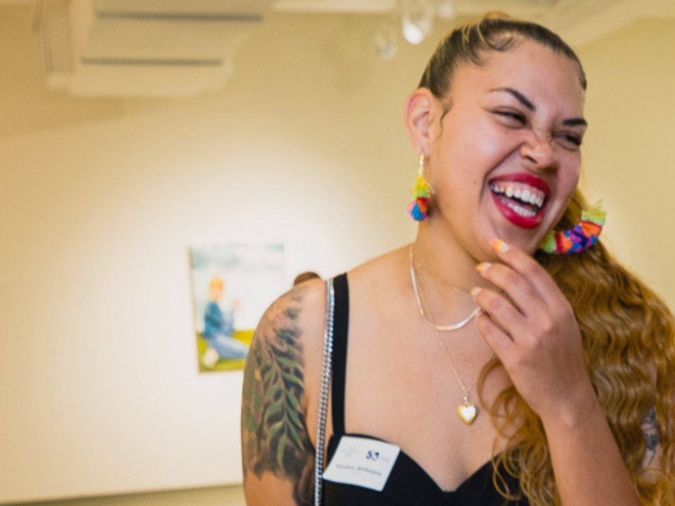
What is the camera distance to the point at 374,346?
177 centimetres

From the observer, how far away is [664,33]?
399 inches

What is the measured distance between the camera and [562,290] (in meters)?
1.81

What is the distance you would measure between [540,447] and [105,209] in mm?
8011

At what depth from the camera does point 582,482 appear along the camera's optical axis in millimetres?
1541

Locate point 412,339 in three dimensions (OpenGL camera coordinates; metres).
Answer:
(0.10, -0.11, -1.78)

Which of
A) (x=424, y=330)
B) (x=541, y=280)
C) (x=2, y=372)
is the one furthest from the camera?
(x=2, y=372)

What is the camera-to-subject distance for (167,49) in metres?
6.93

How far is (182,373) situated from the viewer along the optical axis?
960 cm

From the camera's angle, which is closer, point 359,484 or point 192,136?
point 359,484

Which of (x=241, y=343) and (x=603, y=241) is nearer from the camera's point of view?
(x=603, y=241)

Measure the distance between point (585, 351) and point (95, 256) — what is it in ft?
26.0

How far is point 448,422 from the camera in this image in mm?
1730

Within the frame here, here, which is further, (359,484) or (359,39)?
(359,39)

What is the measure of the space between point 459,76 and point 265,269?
7929mm

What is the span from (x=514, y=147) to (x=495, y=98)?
64 millimetres

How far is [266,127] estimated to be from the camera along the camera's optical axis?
956 cm

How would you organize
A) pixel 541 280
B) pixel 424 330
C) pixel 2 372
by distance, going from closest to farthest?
pixel 541 280 → pixel 424 330 → pixel 2 372

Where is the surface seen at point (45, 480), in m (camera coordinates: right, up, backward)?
(-1.91, -1.52, -9.52)

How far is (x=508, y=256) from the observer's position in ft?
4.93

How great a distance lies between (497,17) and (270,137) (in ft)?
26.0

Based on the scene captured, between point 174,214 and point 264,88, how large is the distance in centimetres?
105

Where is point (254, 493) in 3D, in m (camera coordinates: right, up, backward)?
(-0.10, -0.31, -1.80)
